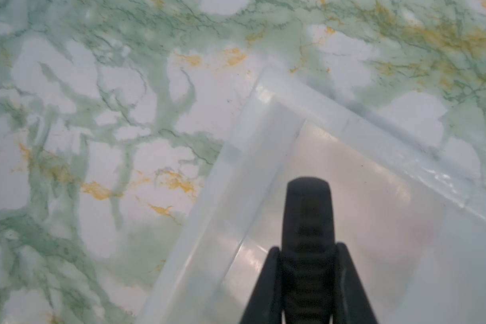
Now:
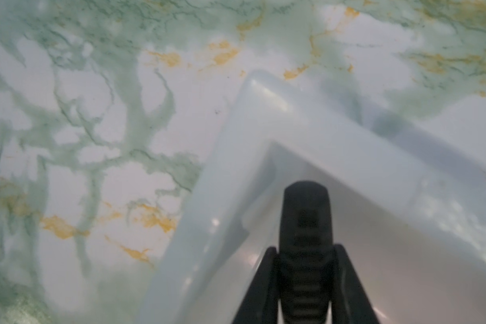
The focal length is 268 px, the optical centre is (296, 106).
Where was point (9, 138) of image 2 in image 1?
[56, 120]
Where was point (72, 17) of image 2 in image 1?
[114, 25]
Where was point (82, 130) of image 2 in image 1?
[119, 114]
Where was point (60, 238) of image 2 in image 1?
[97, 199]
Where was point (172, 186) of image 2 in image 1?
[192, 157]
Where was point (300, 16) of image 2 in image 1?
[293, 32]
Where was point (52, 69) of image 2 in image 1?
[95, 65]
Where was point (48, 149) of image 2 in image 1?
[89, 128]
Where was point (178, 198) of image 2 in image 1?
[197, 166]
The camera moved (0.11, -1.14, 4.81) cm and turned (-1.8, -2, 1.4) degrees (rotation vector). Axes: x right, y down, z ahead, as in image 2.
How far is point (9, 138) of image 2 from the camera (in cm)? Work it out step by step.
In image 1: (56, 120)
Lens distortion: small
With the camera's turn undone = (56, 120) rotated by (1.8, 2, -1.4) degrees = (73, 117)
Disparity in x = 73 − 9 = 64 px
Pixels from centre = 73 − 296 = -223 px
Depth = (focal length × move right − pixels from centre × move ahead) ÷ disparity = (268 × 0.11 − (-223) × 4.81) ÷ 64 = (29.48 − (-1072.63)) ÷ 64 = 1102.11 ÷ 64 = 17.2 cm
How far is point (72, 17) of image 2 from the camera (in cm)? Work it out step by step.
In image 1: (114, 25)
Lens distortion: small
With the camera's turn undone = (114, 25) rotated by (1.8, 2, -1.4) degrees = (124, 22)
Disparity in x = 124 − 72 = 52 px
Pixels from centre = 124 − 296 = -172 px
Depth = (focal length × move right − pixels from centre × move ahead) ÷ disparity = (268 × 0.11 − (-172) × 4.81) ÷ 52 = (29.48 − (-827.32)) ÷ 52 = 856.8 ÷ 52 = 16.5 cm
